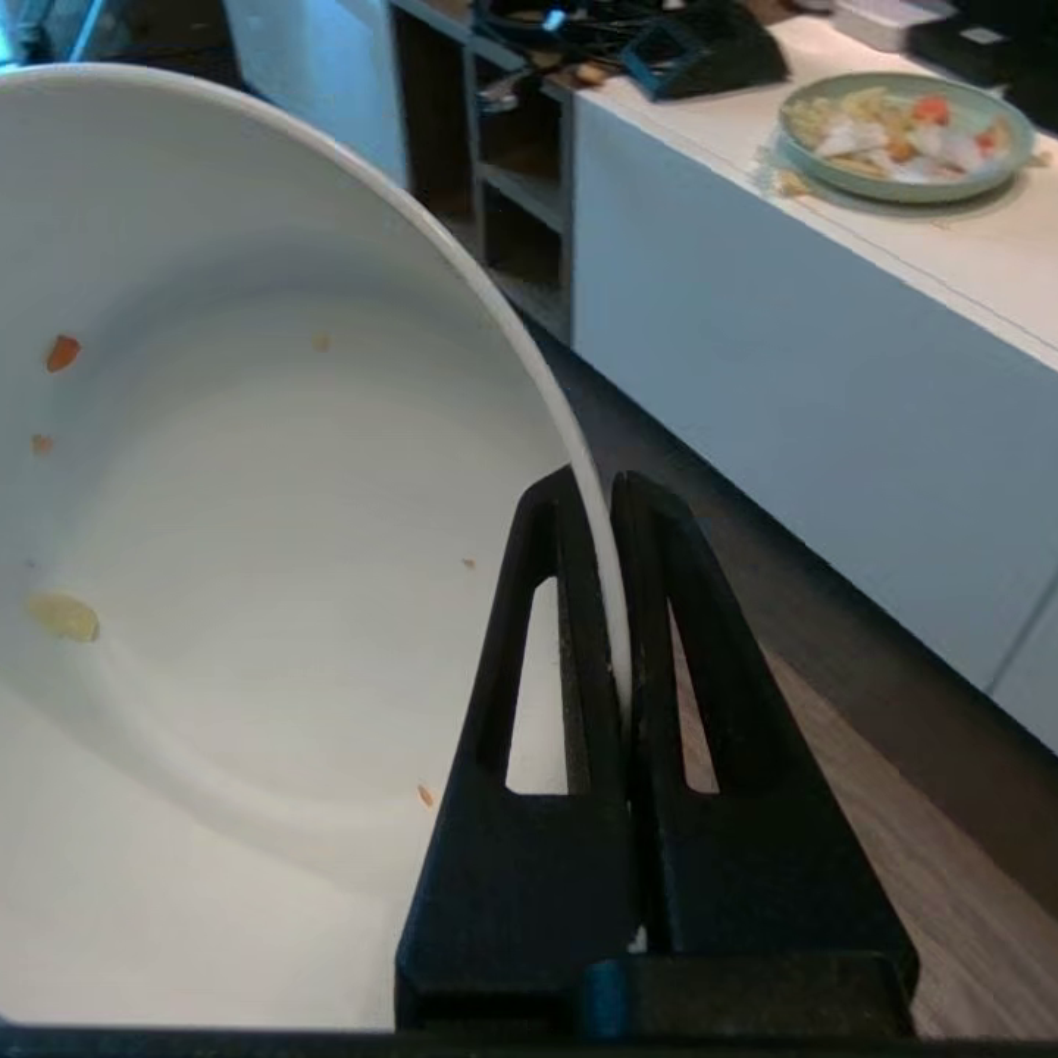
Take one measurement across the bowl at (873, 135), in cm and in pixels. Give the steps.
Physical span: about 19.3 cm
Edge pixels: (780, 130), (1035, 146)
Apparent span = sqrt((1035 - 780)^2 + (146 - 130)^2) = 256 px
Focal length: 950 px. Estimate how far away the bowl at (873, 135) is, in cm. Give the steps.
Distance from the camera = focal length * physical span / apparent span = 950 * 19.3 / 256 = 71.6 cm
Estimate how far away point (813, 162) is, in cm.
72.2
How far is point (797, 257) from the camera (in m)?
0.727
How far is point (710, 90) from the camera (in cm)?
84.8
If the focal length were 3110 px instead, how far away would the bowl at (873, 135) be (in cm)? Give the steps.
Distance from the camera = focal length * physical span / apparent span = 3110 * 19.3 / 256 = 234.5 cm
